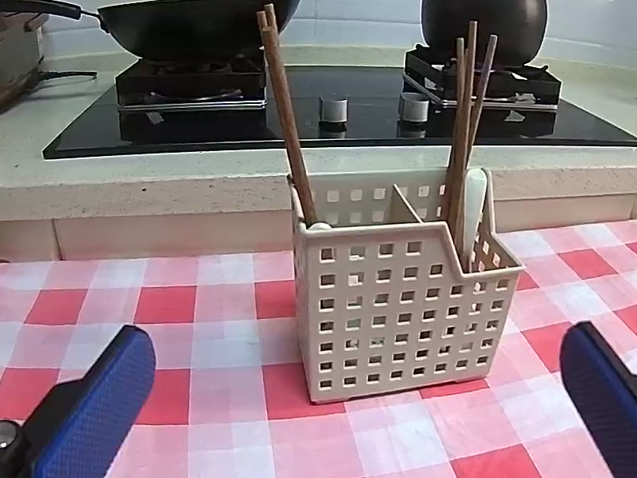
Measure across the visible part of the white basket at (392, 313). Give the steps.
Real size ~ 15.8 cm
Edge pixels: (404, 173), (413, 388)
Apparent size = sqrt((413 - 404)**2 + (388 - 173)**2) = 215 px
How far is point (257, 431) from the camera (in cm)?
30.4
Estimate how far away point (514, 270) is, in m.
0.312
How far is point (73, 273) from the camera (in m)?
0.449
